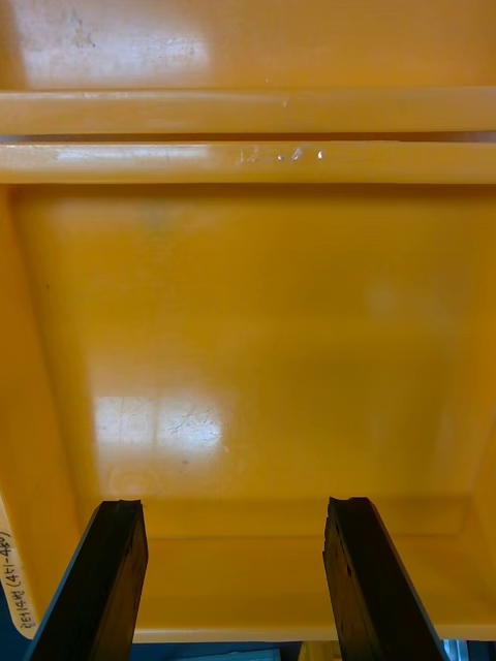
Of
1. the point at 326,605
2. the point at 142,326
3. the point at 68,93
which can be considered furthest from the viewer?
the point at 326,605

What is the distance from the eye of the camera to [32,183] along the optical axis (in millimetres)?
161

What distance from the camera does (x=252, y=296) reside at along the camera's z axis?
24.3 centimetres

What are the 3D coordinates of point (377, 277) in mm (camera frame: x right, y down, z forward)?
(82, -25, 239)

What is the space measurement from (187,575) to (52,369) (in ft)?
0.58

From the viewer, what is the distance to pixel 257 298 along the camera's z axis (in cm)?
24.3

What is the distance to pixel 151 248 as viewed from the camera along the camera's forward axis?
0.759ft

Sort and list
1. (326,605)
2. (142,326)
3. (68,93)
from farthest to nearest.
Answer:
1. (326,605)
2. (142,326)
3. (68,93)

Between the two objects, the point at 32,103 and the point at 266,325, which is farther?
the point at 266,325

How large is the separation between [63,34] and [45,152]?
0.280 ft

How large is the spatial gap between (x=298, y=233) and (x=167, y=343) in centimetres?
10.3

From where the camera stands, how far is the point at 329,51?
0.643 feet

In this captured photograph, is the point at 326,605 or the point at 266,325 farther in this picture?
the point at 326,605

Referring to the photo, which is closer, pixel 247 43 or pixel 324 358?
pixel 247 43

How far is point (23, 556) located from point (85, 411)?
8.9cm

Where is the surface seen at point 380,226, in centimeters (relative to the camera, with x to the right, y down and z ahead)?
(8.0, -5.3, 22.8)

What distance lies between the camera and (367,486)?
29.9cm

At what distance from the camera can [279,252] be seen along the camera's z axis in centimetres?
23.3

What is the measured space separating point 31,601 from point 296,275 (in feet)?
0.84

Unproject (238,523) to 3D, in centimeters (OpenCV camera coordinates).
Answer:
(0.0, 15.5, 31.0)

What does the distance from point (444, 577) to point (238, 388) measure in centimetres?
20.6

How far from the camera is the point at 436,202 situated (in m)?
0.22

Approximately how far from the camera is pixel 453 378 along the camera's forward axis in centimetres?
26.5
